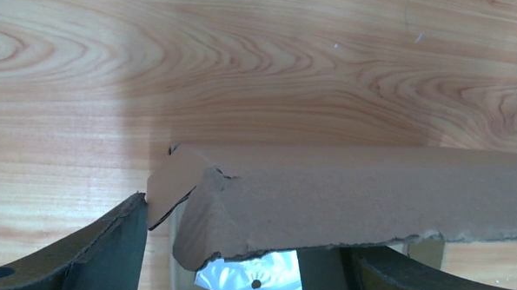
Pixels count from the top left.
Prompt: Is the gripper to the left of the cardboard box @ 280,198 in the image? Reply YES or NO.
Response: YES

